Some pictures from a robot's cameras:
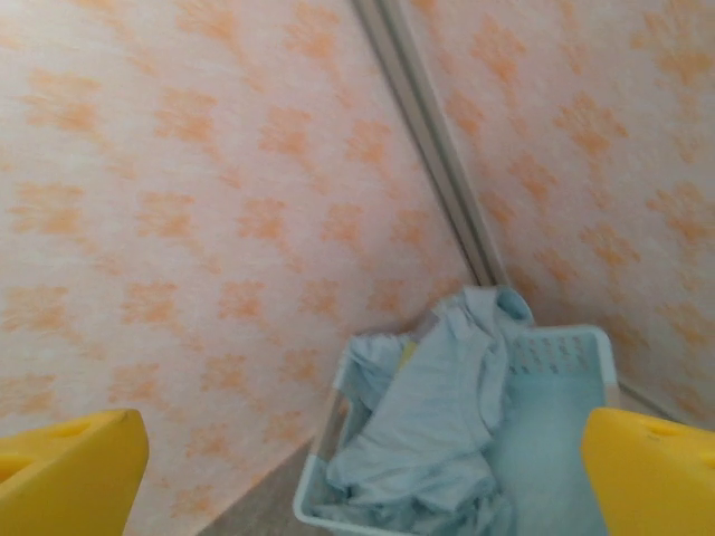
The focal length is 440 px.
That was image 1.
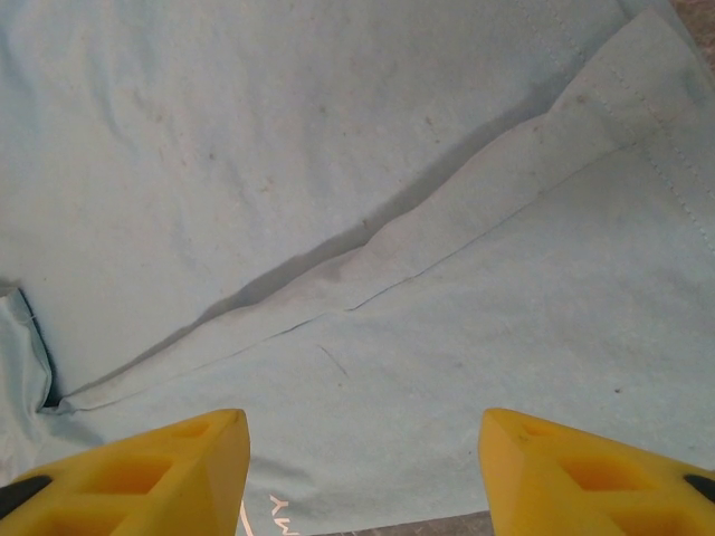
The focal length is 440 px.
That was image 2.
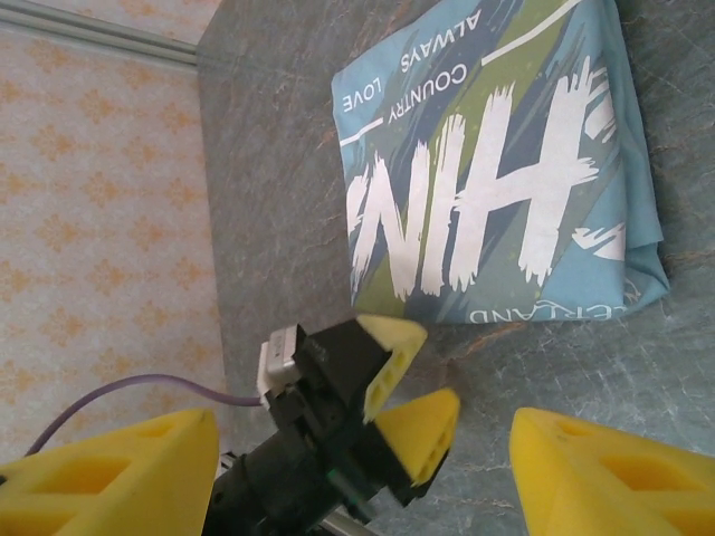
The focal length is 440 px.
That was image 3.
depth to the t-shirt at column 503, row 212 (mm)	238
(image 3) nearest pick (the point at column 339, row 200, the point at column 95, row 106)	point at column 339, row 200
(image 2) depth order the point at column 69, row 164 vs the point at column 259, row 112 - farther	point at column 69, row 164
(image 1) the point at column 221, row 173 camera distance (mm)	426
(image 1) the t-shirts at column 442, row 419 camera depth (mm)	447
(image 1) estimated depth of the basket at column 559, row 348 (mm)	444
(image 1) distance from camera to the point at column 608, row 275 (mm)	422
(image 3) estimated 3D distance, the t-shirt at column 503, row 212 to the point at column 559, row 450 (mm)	181
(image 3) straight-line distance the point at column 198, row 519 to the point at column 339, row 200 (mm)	370
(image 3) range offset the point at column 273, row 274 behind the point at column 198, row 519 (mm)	477
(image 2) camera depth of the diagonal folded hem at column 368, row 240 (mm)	178
